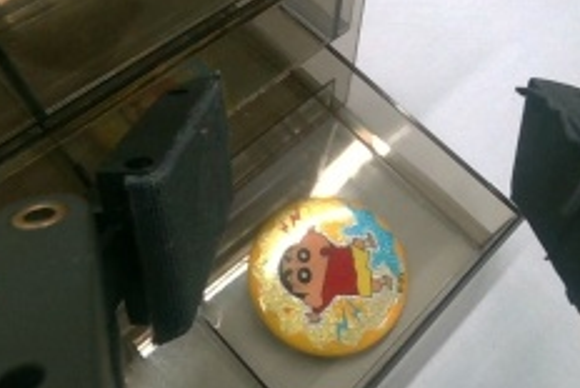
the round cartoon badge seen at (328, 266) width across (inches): 1.6
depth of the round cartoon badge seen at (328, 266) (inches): 5.7
